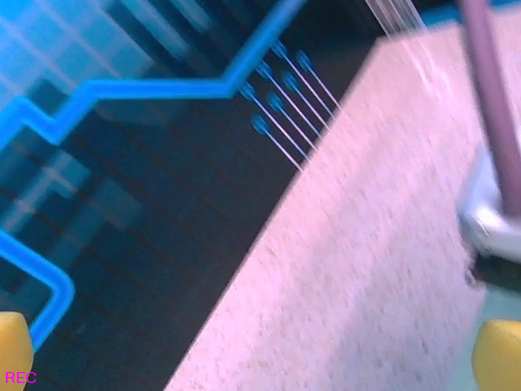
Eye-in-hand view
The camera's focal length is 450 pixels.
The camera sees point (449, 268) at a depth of 35.9 cm.
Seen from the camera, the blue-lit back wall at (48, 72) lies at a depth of 39.6 cm.
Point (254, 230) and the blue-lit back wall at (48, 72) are 28.1 cm apart.
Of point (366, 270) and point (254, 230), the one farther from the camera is point (254, 230).
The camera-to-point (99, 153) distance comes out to 42.8 cm.
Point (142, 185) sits 45.5 cm from the camera.
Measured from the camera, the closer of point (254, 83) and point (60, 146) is point (60, 146).
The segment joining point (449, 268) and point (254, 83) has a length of 30.0 cm.
